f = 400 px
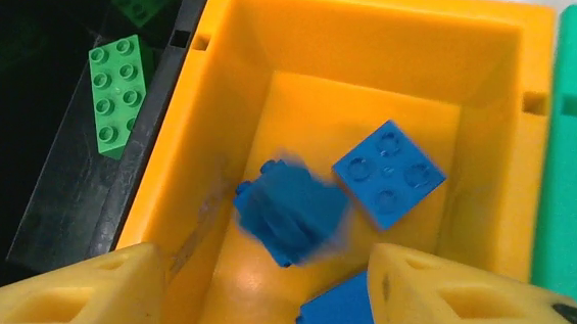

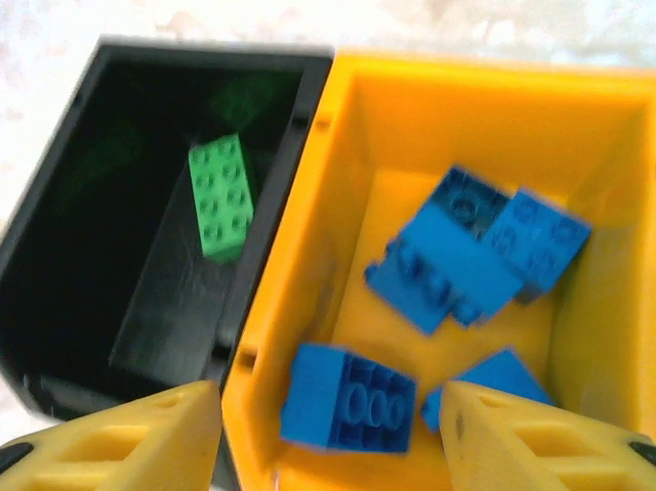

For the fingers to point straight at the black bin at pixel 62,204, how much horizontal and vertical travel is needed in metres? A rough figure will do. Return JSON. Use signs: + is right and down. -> {"right_m": -0.12, "down_m": -0.01}
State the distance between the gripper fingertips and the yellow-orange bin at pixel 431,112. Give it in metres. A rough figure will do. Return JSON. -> {"answer_m": 0.12}
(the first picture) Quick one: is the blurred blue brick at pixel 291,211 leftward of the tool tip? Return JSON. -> {"answer": false}
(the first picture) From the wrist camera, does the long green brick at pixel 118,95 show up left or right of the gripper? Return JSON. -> {"answer": "left"}
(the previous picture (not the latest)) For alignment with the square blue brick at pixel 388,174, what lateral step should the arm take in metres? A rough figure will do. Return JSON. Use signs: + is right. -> {"right_m": 0.05}
